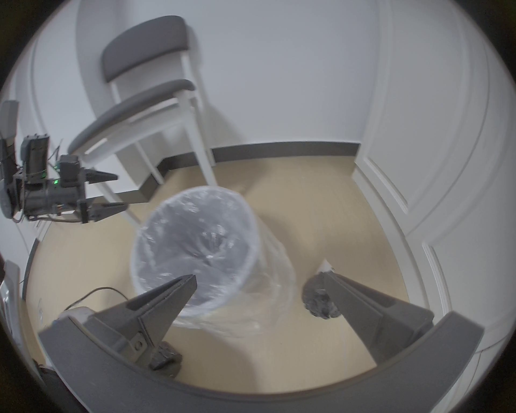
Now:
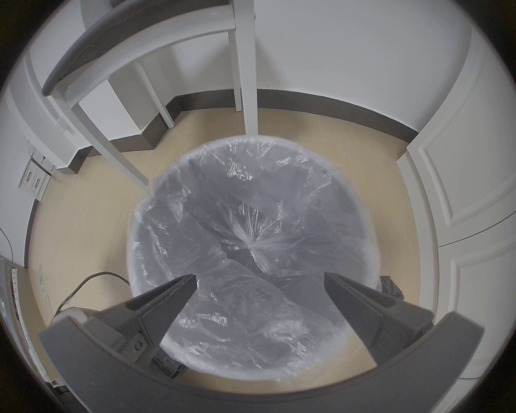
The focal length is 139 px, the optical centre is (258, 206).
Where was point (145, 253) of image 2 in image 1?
[141, 251]
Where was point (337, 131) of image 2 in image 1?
[292, 167]
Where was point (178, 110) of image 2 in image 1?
[166, 169]
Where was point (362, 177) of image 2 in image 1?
[315, 198]
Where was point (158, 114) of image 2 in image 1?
[150, 173]
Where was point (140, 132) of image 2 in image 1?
[137, 188]
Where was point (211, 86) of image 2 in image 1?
[189, 149]
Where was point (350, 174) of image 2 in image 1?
[303, 199]
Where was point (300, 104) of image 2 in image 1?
[260, 153]
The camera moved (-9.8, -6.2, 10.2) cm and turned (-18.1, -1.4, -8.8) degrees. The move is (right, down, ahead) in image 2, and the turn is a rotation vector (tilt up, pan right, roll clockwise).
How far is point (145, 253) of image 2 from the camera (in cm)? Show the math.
In image 1: (141, 251)
Lens distortion: too large to triangulate
Depth ≈ 10.7 cm
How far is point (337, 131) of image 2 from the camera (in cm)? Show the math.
In image 1: (292, 167)
Lens distortion: too large to triangulate
Depth ≈ 50.4 cm
